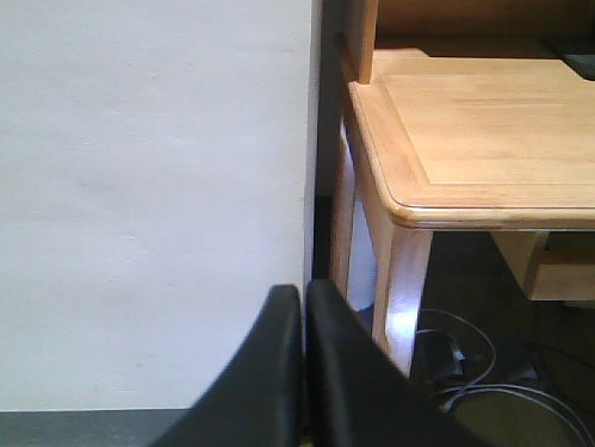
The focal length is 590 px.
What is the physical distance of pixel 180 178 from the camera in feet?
2.70

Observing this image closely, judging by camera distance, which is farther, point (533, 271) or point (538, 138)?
point (538, 138)

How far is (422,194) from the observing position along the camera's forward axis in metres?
0.54

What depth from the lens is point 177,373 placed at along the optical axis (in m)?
1.05

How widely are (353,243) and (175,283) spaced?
35.8cm

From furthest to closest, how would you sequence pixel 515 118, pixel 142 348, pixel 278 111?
1. pixel 142 348
2. pixel 278 111
3. pixel 515 118

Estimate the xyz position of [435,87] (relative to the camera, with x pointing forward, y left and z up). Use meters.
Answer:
(0.754, -0.181, 0.176)

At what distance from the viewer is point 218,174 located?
82.3 centimetres

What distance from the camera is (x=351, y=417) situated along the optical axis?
7.4 centimetres

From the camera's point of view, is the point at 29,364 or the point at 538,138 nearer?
the point at 538,138

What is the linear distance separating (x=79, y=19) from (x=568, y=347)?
4.210 ft

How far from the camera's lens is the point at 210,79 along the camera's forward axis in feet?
2.43

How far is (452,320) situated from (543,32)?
2.548 ft

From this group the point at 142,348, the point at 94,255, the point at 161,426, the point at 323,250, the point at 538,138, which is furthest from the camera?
the point at 323,250

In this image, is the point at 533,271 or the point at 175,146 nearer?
the point at 533,271

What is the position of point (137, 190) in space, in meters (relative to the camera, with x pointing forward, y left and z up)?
(0.832, 0.224, 0.047)

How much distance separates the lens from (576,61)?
0.83 meters

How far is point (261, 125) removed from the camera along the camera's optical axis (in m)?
0.78

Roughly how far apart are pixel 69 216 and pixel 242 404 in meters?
0.84

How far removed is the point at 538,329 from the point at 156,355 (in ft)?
3.09

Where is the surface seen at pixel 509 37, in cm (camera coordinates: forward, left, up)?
(94.1, -34.6, 30.3)

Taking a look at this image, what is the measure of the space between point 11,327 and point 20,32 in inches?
19.47

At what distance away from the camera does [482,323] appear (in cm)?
148.2
